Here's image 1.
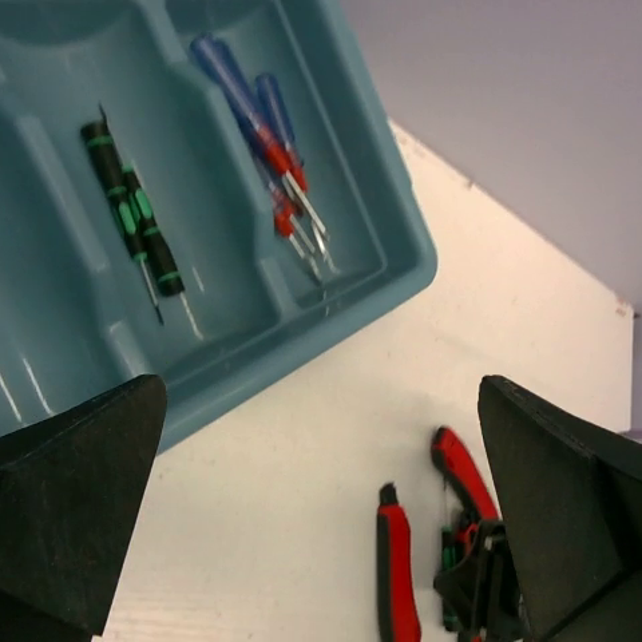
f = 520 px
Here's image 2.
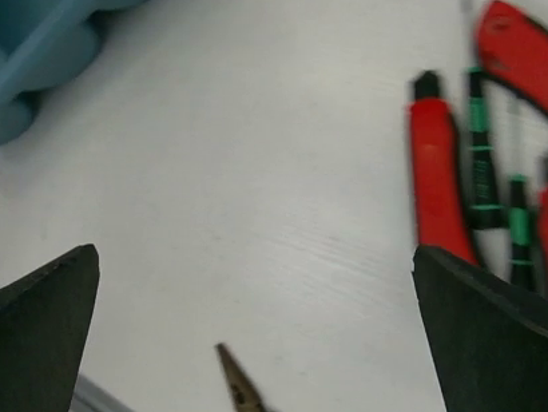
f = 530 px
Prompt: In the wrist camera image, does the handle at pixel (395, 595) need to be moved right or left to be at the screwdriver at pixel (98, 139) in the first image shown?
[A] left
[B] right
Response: [A]

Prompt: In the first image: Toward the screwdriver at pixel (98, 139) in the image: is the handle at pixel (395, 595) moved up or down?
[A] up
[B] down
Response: [A]

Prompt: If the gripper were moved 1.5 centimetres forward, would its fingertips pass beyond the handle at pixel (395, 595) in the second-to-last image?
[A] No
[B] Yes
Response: [A]

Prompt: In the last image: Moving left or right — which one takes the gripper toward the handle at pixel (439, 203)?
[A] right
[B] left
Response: [A]

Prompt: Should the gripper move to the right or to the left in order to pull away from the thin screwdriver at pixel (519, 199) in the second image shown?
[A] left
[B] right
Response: [A]

